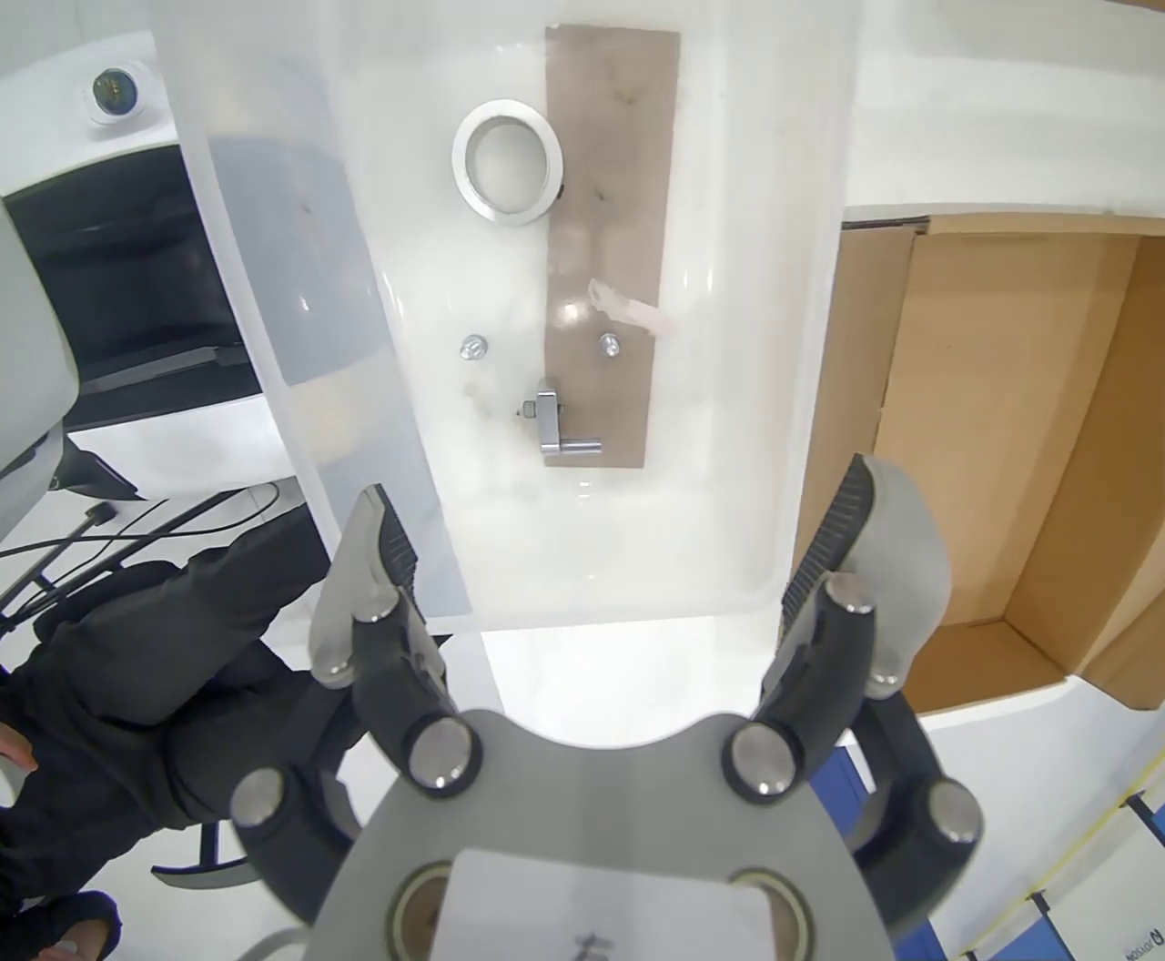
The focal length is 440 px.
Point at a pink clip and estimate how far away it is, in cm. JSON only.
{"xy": [633, 309], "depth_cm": 23.2}
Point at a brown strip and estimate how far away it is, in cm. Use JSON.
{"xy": [605, 246], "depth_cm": 21.6}
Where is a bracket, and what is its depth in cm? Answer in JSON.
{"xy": [555, 428], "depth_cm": 25.2}
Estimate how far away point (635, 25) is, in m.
0.176
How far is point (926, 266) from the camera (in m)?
0.225
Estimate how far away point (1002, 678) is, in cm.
31.1
